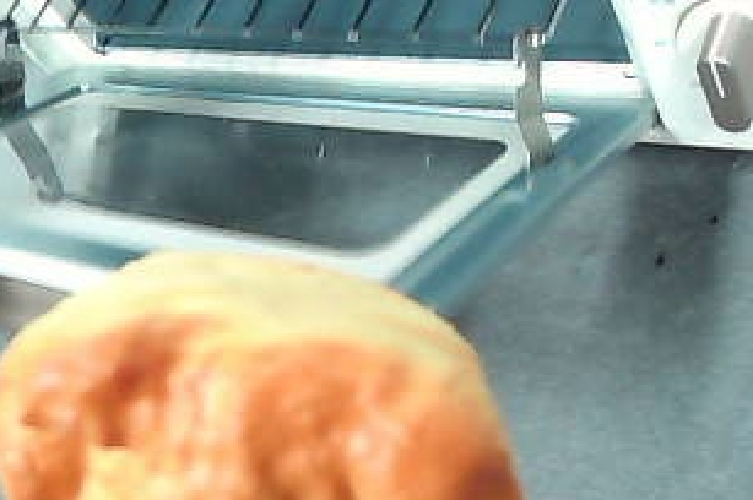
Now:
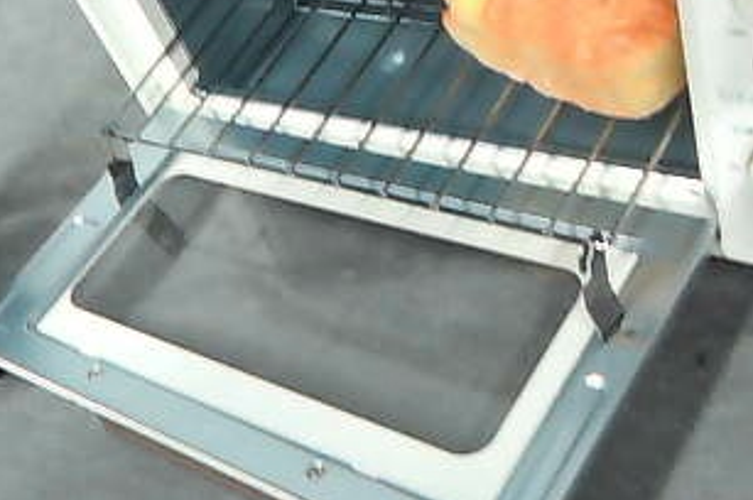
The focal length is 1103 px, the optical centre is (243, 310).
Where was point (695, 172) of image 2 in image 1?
[624, 55]
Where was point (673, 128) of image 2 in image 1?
[593, 9]
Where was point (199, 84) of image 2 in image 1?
[98, 39]
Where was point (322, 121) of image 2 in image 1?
[230, 59]
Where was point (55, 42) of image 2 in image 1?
out of view
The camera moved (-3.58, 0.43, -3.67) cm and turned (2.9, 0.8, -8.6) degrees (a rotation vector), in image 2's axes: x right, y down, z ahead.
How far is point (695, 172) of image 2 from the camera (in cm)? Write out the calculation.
Same point in image 1: (624, 55)
Lens distortion: small
With the camera's turn undone = (624, 55) rotated by (-2.9, -0.8, 8.6) degrees = (633, 172)
Disparity in x = 633 - 695 = -62 px
Pixels from centre = 633 - 243 = 390 px
Depth = (focal length · move right - pixels from centre · move ahead) / disparity = (1103 · (-3.58) - 390 · (-3.67)) / (-62) = (-3948.74 - (-1431.3)) / (-62) = -2517.44 / (-62) = 40.6 cm
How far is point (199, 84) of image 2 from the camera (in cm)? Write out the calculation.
Same point in image 1: (98, 39)
Lens distortion: small
With the camera's turn undone = (98, 39) rotated by (-2.9, -0.8, 8.6) degrees = (122, 77)
Disparity in x = 122 - 199 = -77 px
Pixels from centre = 122 - 243 = -121 px
Depth = (focal length · move right - pixels from centre · move ahead) / disparity = (1103 · (-3.58) - (-121) · (-3.67)) / (-77) = (-3948.74 - 444.07) / (-77) = -4392.81 / (-77) = 57.0 cm
